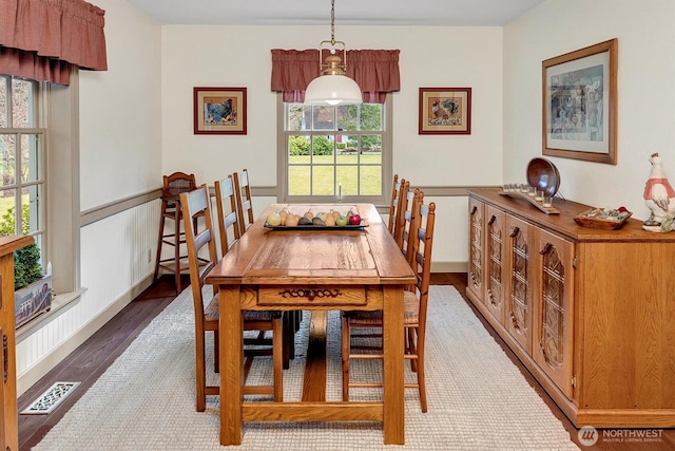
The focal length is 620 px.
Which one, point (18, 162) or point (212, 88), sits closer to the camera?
point (18, 162)

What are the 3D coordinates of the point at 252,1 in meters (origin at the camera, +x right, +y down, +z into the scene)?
(-0.67, -1.77, 4.89)

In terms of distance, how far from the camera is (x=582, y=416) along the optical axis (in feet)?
9.14

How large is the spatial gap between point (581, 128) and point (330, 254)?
2.19m

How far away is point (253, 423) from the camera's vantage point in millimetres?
2842

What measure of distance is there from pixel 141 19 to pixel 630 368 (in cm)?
453

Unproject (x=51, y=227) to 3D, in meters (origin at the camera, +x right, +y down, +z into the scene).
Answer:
(-1.75, 0.01, 3.78)

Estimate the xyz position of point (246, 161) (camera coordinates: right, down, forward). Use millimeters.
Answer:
(-890, -628, 6027)

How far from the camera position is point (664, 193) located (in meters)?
2.80

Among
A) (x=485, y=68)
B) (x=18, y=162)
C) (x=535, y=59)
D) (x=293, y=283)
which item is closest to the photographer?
(x=293, y=283)

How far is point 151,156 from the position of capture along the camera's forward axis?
18.4 feet

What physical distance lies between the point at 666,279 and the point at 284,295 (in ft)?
5.51

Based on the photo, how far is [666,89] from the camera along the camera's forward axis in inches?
123

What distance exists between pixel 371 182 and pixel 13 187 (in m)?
3.50

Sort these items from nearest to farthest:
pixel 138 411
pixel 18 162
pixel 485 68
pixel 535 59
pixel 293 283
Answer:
pixel 293 283
pixel 138 411
pixel 18 162
pixel 535 59
pixel 485 68

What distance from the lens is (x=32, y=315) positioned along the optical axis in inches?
129

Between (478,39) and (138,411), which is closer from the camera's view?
(138,411)

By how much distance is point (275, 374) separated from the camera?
9.25 ft

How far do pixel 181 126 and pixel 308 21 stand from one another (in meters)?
1.56

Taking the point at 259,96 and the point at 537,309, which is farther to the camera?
the point at 259,96

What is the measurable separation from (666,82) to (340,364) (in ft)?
7.48

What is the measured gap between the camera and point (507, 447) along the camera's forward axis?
261 cm

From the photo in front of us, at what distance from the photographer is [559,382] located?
3021mm
